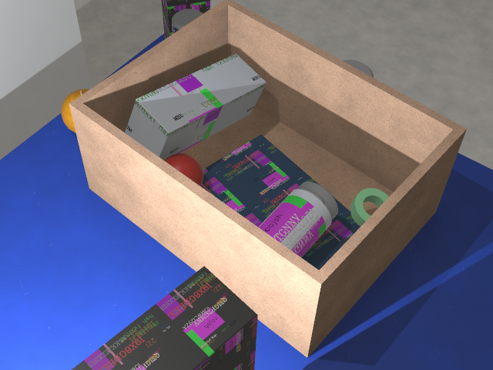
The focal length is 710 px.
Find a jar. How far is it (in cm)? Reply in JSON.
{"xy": [301, 217], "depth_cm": 87.8}
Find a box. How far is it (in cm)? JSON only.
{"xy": [195, 106], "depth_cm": 95.8}
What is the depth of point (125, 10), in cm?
231.4
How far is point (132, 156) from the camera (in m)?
0.86
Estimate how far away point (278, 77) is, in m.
1.05
